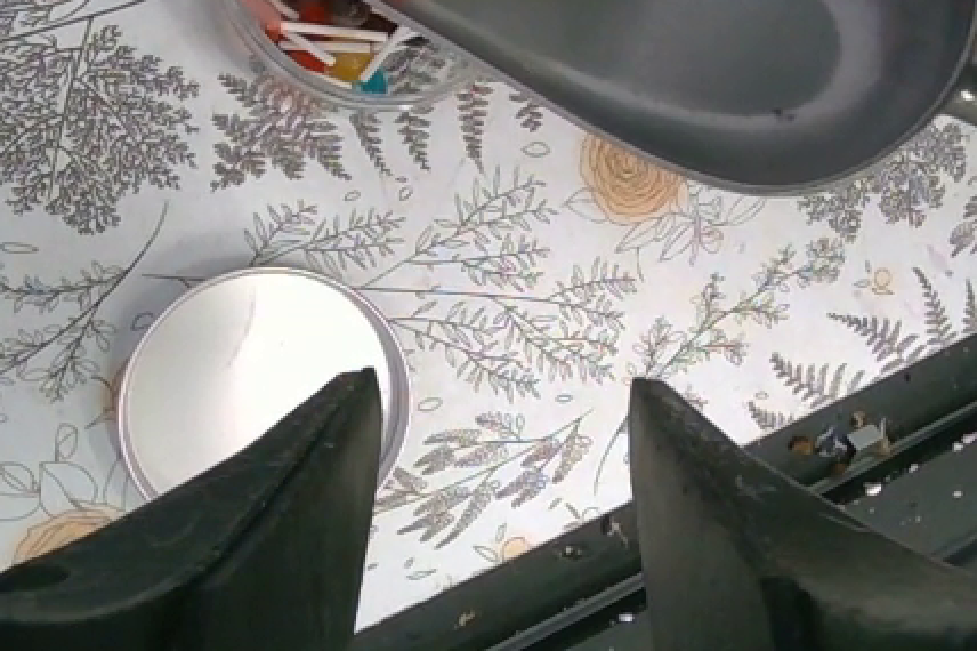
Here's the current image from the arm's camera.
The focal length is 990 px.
Prompt: Tapping the round lid near 268,330 on its left side as the camera sees it: will that move the round lid near 268,330 away from the grey metal scoop near 745,28?
Response: no

Prompt: If the robot's rightward approach in the camera view was meant to end in line with the round lid near 268,330, which error did it make, stopped short or overshot?
Response: overshot

Prompt: To set a cup down as far from the grey metal scoop near 745,28 as possible, which side of the image should it go on, left or right?
Response: left

Prompt: If a waterline drawn on the image rose steadily from its bottom edge, which of the grey metal scoop near 745,28 or the round lid near 268,330 would it reach last?
Response: the grey metal scoop

